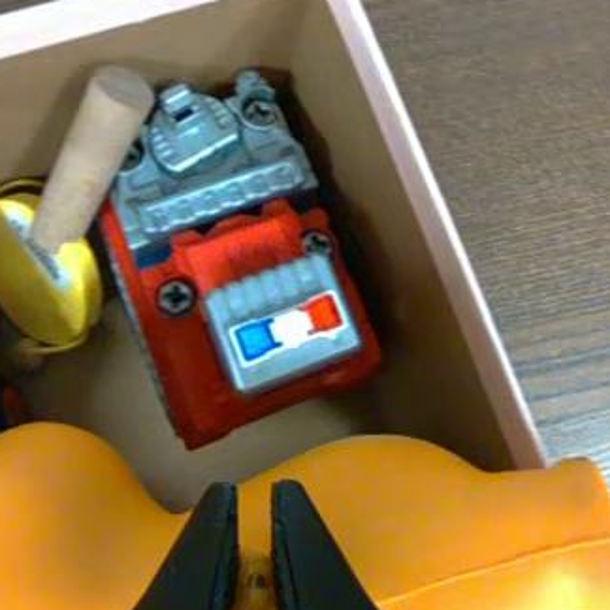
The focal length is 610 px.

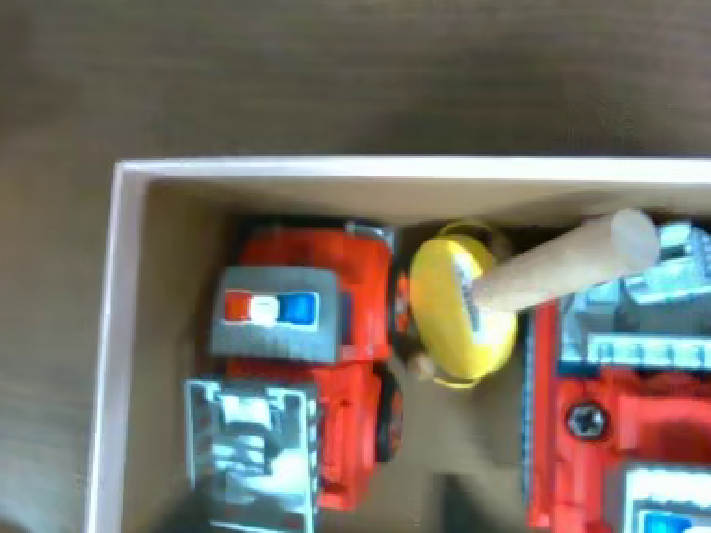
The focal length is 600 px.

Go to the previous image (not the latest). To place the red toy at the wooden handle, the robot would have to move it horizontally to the left in the image.
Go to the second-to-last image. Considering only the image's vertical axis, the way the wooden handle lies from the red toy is up.
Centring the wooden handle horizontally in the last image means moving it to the left.
